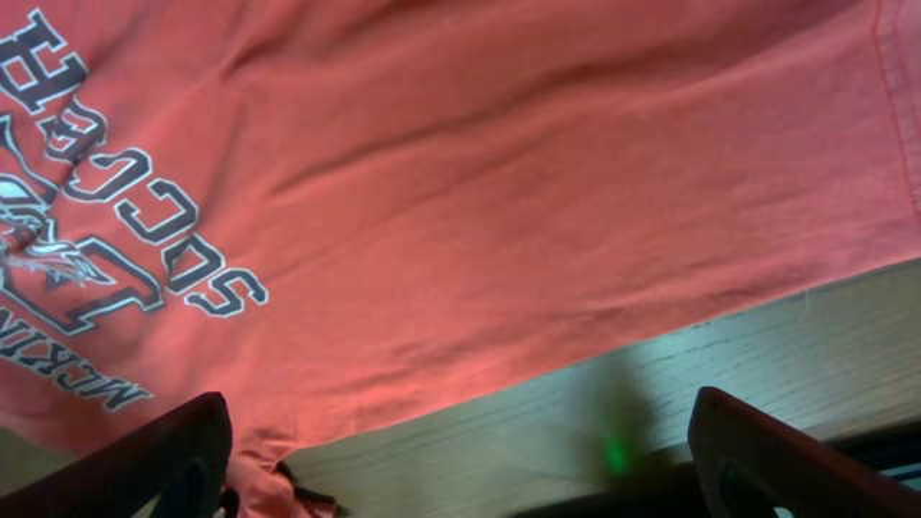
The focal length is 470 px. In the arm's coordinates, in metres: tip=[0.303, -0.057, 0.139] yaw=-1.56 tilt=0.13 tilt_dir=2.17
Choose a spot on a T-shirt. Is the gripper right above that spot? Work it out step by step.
T-shirt: pixel (363, 203)
Spot straight below the gripper: (492, 179)
Gap right in the picture ~ -0.067 m
Gap up in the picture ~ -0.017 m
Picture right, in the arm's axes = (cos(yaw), sin(yaw)) = (cos(-1.56), sin(-1.56)) = (0.011, -1.000)
Picture up, in the arm's axes = (-sin(yaw), cos(yaw)) = (1.000, 0.011)
Move = gap right * picture right + gap up * picture up = -0.067 * (0.011, -1.000) + (-0.017) * (1.000, 0.011) = (-0.018, 0.067) m
Goal = tip + move = (0.303, -0.057) + (-0.018, 0.067) = (0.285, 0.010) m
Length of the move = sqrt((-0.018)**2 + 0.067**2) = 0.069 m
Lined up (within 0.02 m)? 0.069 >= 0.02, so no
